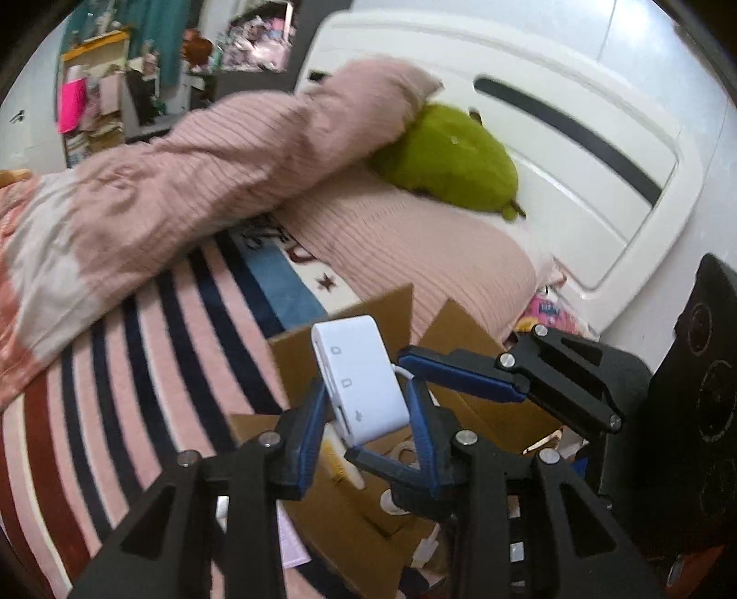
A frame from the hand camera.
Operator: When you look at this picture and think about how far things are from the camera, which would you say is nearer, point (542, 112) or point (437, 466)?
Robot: Point (437, 466), by the look of it.
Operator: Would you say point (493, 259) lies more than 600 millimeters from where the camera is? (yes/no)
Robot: no
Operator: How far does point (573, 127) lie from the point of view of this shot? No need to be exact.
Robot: I'd estimate 394 millimeters.
